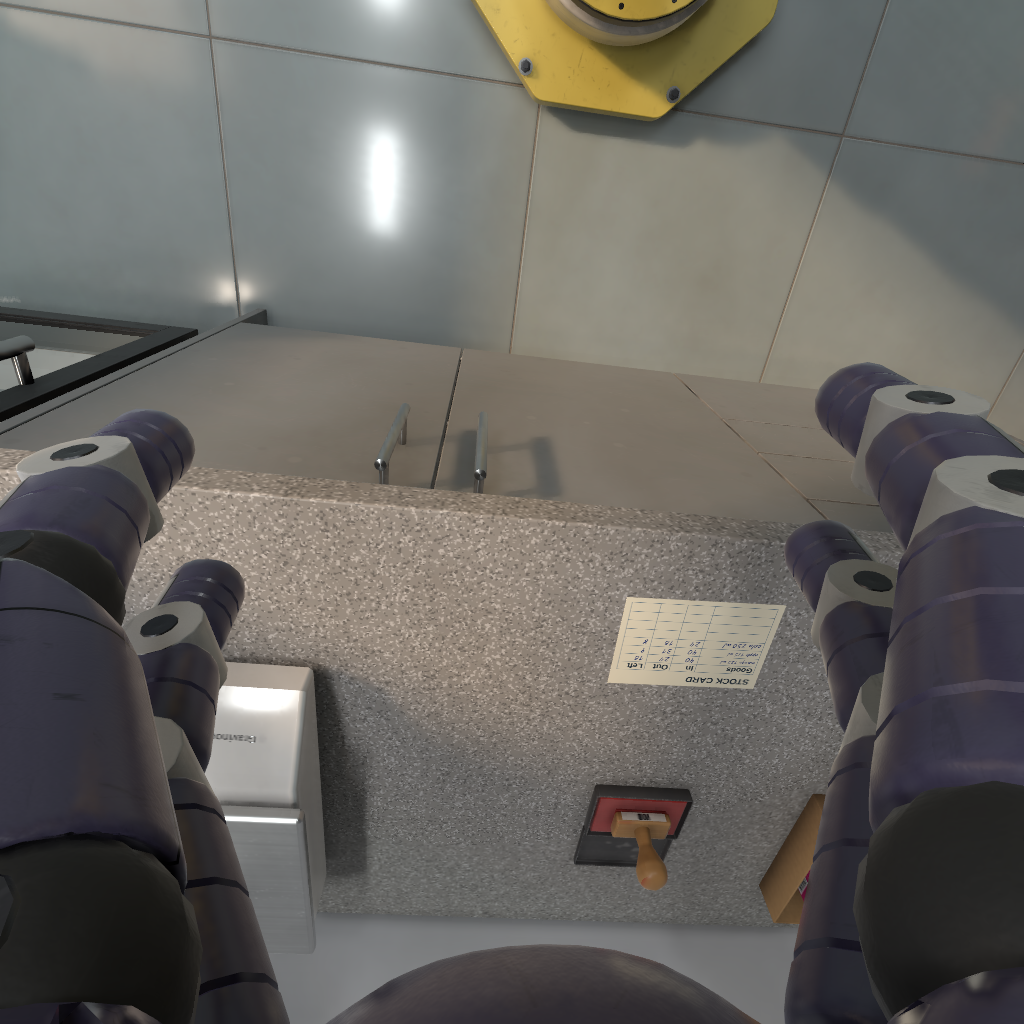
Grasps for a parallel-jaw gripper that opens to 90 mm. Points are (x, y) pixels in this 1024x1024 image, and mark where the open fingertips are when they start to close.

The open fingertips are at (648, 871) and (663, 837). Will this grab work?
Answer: Yes

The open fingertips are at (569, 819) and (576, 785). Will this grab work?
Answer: No

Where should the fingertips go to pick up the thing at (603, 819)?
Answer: [[628, 856], [665, 857]]

